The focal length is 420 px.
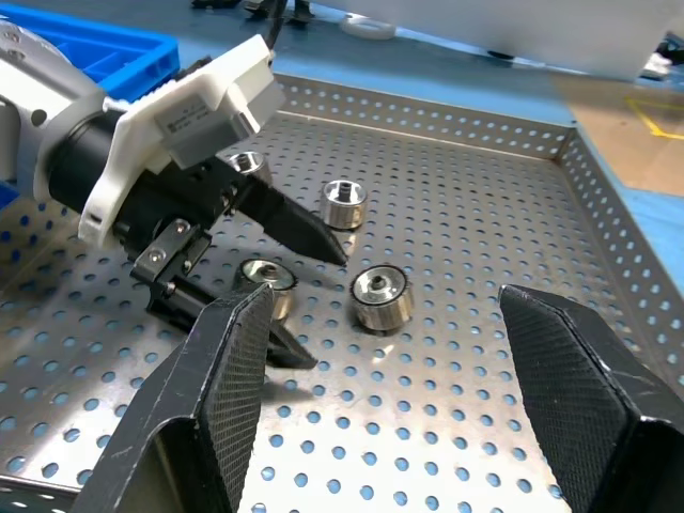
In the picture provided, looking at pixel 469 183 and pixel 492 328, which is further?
pixel 469 183

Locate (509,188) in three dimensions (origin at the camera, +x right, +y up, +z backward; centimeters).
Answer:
(16.6, 6.5, -39.6)

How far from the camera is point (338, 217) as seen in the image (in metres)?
0.308

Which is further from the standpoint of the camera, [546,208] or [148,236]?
[546,208]

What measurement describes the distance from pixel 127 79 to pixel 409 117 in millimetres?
273

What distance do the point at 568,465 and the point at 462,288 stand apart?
22.3 cm

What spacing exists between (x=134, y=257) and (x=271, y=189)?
8.4 centimetres

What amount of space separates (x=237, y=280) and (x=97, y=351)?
0.277ft

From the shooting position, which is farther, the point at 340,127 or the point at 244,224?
the point at 340,127

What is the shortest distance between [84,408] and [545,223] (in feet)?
1.184

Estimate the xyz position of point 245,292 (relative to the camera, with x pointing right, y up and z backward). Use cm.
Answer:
(-2.1, -0.8, -9.5)

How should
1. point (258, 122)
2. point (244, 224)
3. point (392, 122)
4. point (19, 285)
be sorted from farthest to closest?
1. point (392, 122)
2. point (244, 224)
3. point (19, 285)
4. point (258, 122)

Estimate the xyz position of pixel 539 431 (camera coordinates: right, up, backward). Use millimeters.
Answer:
(41, -35, -83)

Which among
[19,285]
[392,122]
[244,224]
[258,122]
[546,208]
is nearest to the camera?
[258,122]

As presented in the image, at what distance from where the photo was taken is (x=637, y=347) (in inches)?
10.59

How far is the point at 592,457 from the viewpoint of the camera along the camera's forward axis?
2.57 inches

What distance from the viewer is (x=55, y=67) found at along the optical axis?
18.1 cm

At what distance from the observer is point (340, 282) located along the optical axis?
10.98 inches

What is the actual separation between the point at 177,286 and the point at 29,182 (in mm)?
80

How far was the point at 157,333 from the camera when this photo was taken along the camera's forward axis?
0.766 feet

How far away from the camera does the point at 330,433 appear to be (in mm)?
205

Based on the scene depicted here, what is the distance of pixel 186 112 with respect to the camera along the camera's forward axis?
0.153 m

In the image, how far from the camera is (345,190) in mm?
311
